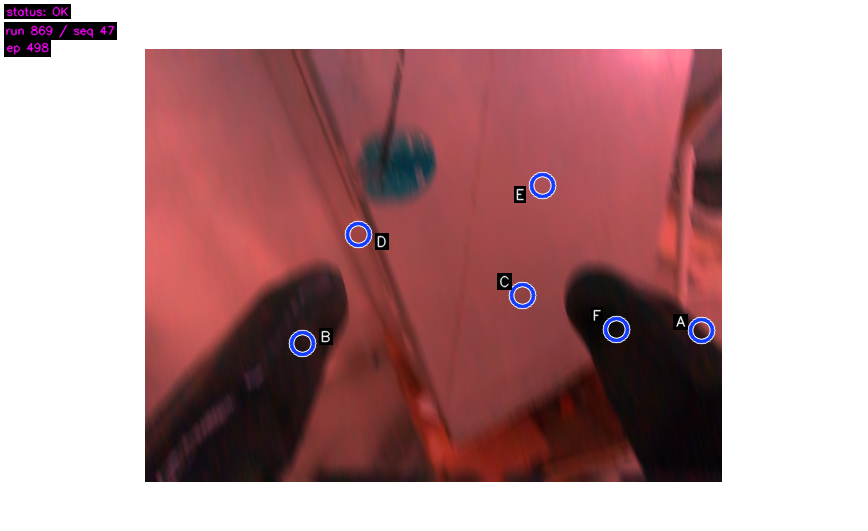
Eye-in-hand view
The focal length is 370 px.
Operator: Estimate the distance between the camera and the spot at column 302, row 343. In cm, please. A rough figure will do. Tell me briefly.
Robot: I'd say 7 centimetres.
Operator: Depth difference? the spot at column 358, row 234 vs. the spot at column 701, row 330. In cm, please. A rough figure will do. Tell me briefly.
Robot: 32 centimetres, approximately.
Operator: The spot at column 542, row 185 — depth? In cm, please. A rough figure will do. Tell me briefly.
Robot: Its depth is about 44 centimetres.
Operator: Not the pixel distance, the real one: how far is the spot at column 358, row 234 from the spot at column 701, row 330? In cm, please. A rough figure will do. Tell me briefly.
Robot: Roughly 35 centimetres.
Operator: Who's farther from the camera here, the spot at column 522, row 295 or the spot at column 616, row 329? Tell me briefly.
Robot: The spot at column 522, row 295 is the farther one.
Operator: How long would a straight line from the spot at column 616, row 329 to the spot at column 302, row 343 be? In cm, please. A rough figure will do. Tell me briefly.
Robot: It's about 7 centimetres.
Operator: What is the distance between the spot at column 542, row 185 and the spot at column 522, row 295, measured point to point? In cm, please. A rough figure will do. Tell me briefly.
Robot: That's roughly 16 centimetres.
